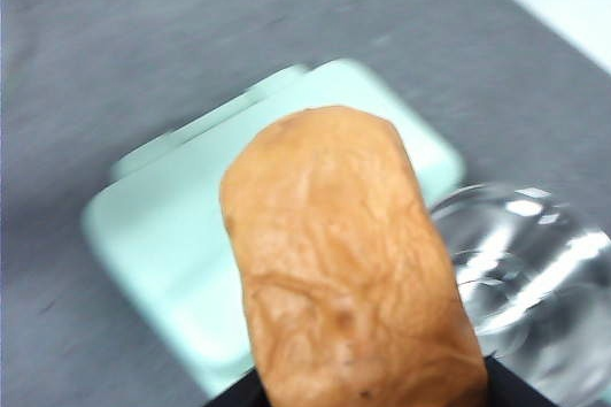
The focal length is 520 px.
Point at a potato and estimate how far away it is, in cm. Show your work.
Location: (350, 299)
Edge pixels: (249, 338), (451, 268)
Apparent size = sqrt((451 - 249)^2 + (338 - 268)^2) = 214 px
Real size ≈ 4.5 cm
Distance from the camera = focal length * real size / apparent size = 520 * 4.5 / 214 = 10.9 cm
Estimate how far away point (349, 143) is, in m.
0.112
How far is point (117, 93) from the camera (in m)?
0.524
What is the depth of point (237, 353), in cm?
33.7
